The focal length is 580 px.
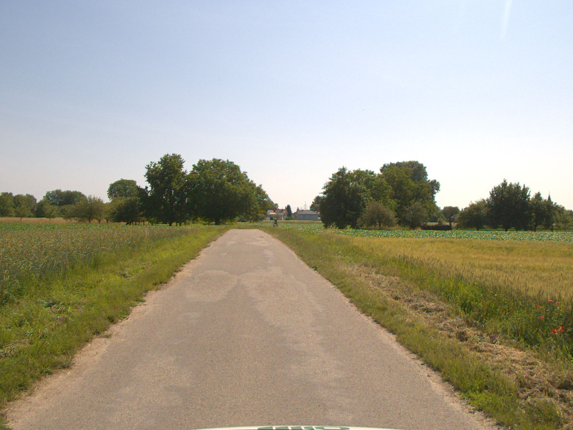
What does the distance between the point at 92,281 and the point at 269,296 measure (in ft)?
11.1

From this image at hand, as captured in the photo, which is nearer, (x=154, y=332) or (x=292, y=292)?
(x=154, y=332)

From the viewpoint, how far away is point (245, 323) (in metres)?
7.98

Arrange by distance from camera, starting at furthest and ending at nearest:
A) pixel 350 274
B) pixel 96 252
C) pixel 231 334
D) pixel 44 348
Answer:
pixel 96 252 > pixel 350 274 > pixel 231 334 > pixel 44 348

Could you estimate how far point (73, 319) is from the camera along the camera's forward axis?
728cm

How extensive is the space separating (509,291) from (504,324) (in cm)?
100

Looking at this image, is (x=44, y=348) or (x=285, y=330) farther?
(x=285, y=330)

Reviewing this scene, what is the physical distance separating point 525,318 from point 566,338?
952 mm

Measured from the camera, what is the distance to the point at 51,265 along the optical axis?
11.0m

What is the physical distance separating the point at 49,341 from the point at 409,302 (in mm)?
5695

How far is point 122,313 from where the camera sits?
8.42 m

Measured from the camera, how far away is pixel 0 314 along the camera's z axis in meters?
7.55

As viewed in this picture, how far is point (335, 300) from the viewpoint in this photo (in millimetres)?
10153

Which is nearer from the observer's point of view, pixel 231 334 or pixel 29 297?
pixel 231 334

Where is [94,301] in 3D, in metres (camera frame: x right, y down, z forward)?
(-2.92, 1.25, 8.74)

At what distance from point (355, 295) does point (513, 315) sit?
335cm

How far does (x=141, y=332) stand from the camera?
7.42 metres

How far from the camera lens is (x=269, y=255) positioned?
67.7ft

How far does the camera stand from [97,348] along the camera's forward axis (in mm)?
6589

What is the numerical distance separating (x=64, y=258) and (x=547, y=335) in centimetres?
924

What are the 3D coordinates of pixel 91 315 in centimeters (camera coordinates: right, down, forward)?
(-266, 130, 782)

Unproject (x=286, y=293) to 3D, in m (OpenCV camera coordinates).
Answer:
(0.00, 1.42, 10.93)

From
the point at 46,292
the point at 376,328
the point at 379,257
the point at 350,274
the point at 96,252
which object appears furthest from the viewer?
the point at 379,257
